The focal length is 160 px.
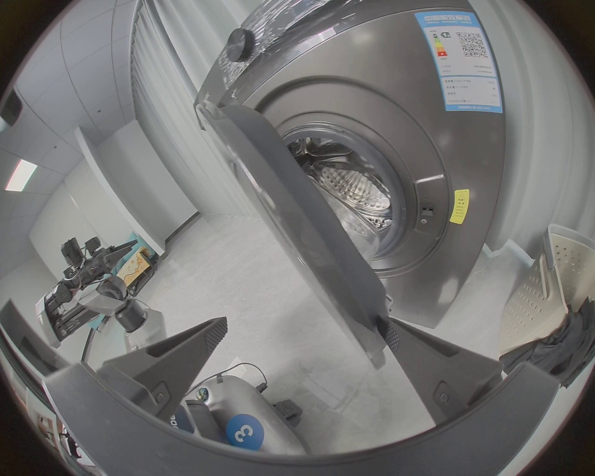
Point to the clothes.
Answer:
[557, 353]

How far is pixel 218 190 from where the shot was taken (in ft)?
5.853

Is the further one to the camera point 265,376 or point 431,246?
point 265,376

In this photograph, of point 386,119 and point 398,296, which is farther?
point 398,296

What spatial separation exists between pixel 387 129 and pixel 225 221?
226.7 cm

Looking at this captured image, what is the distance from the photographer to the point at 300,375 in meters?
0.478

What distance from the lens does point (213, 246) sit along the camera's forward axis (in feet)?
5.498

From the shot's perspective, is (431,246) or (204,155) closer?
(431,246)

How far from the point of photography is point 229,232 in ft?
5.799

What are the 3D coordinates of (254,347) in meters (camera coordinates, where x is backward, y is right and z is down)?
(-0.630, -0.193, 0.496)

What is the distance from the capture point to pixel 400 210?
23.0 cm

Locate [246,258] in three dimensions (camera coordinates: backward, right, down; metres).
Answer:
(-1.212, -0.392, 0.157)

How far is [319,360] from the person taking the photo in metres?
0.498

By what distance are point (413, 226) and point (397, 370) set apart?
469 millimetres

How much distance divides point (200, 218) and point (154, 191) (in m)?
1.162

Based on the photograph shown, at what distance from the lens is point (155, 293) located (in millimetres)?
1509

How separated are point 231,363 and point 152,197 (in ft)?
11.960

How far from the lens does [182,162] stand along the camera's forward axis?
1.892m

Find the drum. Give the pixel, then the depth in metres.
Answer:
(353, 187), 0.571 metres
